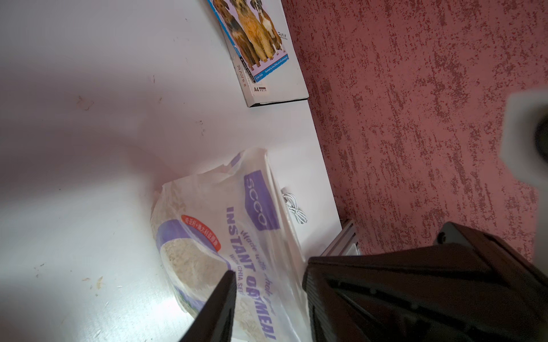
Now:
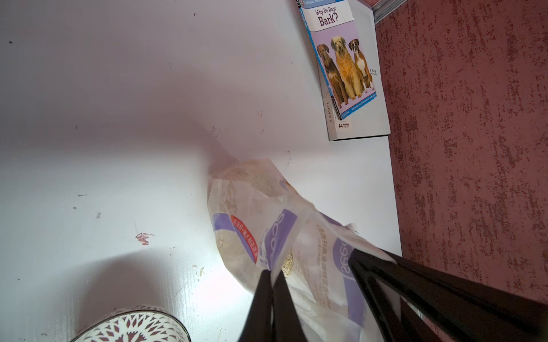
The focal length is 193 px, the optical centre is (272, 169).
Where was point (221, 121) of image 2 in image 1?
[92, 89]
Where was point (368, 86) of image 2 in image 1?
[279, 48]
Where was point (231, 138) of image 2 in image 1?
[114, 110]
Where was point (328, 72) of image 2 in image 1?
[231, 30]
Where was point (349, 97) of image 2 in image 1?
[261, 59]
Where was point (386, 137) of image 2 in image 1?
[306, 101]
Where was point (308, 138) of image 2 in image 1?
[222, 105]
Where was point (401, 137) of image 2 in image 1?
[319, 100]
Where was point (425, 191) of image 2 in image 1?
[345, 145]
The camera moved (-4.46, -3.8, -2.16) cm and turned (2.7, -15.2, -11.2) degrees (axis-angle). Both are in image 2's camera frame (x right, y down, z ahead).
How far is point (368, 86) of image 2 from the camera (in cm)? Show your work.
In image 1: (279, 48)
Lens distortion: small, but non-square pixels can throw off triangulation
Depth ≈ 44.3 cm
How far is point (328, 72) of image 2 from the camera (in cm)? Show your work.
In image 1: (231, 30)
Lens distortion: small, but non-square pixels can throw off triangulation
Depth ≈ 37.8 cm
